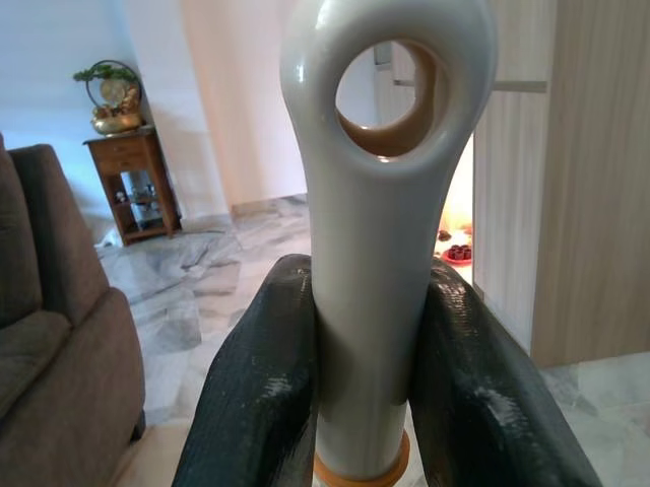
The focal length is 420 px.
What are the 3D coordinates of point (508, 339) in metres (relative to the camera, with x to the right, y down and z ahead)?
(0.030, 0.017, 0.071)

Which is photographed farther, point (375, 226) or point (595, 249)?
point (595, 249)

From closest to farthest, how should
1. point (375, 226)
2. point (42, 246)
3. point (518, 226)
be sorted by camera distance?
point (375, 226)
point (42, 246)
point (518, 226)

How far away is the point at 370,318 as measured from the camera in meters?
0.068

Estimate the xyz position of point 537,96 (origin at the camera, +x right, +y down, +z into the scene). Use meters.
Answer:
(0.474, -0.329, 0.944)

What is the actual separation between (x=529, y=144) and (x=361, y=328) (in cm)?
108.0

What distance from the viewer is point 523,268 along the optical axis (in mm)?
1126

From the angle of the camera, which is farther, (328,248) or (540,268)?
(540,268)

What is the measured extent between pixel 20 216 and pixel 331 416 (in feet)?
3.066

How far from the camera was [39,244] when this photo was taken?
832mm

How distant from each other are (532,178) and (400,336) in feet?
3.504

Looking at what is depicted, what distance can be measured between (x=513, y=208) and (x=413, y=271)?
46.42 inches

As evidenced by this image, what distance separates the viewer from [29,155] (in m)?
0.851

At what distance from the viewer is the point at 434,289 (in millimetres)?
76

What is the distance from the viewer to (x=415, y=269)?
2.61 inches

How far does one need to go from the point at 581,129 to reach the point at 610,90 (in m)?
0.091

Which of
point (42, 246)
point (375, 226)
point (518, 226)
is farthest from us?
point (518, 226)

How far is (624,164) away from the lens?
944mm

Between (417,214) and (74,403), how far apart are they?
961 millimetres

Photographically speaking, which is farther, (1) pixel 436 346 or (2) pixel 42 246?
(2) pixel 42 246

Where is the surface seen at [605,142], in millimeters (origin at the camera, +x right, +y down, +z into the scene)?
(614, -219, 920)

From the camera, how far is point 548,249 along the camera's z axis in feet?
3.348

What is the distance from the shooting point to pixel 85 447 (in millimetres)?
824
